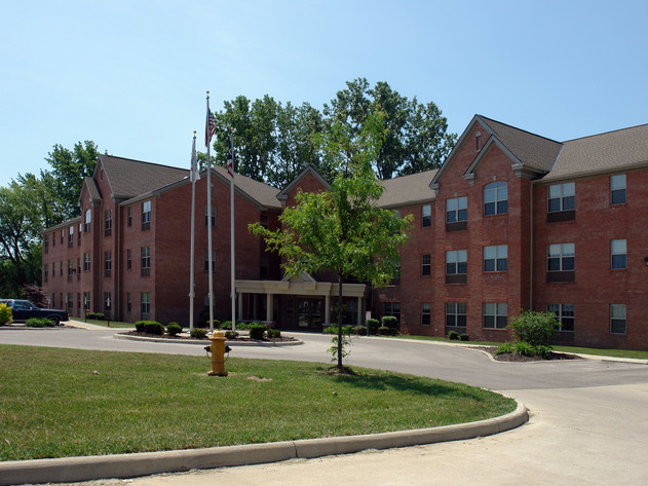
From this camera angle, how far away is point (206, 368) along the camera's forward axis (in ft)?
50.5

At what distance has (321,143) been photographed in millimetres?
16406

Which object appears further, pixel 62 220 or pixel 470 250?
pixel 62 220

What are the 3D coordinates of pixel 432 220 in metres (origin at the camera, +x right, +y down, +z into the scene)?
(7.00, -1.45, 40.33)

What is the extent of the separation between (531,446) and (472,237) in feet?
92.7

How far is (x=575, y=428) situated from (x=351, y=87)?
66207mm

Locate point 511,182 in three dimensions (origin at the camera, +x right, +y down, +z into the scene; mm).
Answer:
(10291, -3318, 34319)

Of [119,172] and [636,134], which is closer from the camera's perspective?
[636,134]

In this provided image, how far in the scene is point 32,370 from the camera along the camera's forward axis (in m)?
12.9

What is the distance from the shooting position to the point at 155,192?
4303cm

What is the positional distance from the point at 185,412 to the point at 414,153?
65062 mm

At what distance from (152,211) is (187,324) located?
27.1ft

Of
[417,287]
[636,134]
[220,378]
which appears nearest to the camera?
[220,378]

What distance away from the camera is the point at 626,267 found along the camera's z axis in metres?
30.3

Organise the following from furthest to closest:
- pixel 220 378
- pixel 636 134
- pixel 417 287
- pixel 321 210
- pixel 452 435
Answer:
pixel 417 287, pixel 636 134, pixel 321 210, pixel 220 378, pixel 452 435

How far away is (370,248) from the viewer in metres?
15.3

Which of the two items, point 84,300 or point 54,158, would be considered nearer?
point 84,300

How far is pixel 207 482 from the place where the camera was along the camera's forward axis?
671cm

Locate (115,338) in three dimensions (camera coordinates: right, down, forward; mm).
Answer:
(-9920, 4545, 29868)

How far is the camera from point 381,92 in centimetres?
7198

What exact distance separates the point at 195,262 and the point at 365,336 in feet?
46.6

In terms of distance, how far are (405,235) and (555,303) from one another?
20.5m

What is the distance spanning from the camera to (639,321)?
29.6 meters
